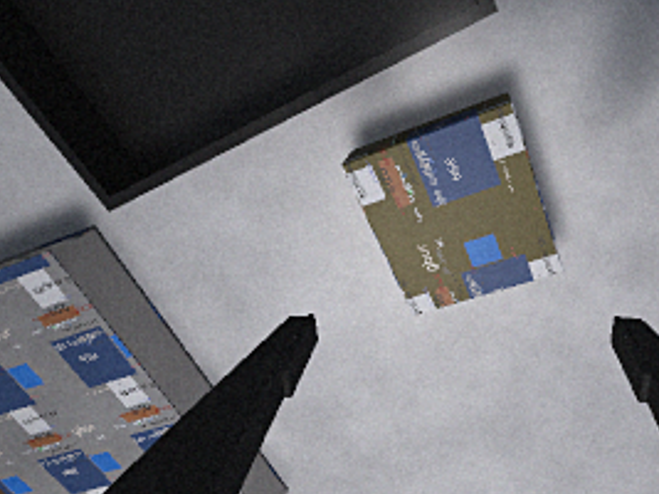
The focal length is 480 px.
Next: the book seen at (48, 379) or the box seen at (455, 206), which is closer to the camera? The box, it seems.
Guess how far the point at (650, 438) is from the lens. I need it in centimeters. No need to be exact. 28 cm, roughly.
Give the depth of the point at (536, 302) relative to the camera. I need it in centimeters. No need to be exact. Maybe 26 cm.
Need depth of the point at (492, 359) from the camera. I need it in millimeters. It's about 281 mm away.
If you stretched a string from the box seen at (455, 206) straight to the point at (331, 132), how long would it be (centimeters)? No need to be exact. Approximately 7 cm.
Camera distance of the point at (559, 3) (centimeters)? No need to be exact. Close to 19 cm.
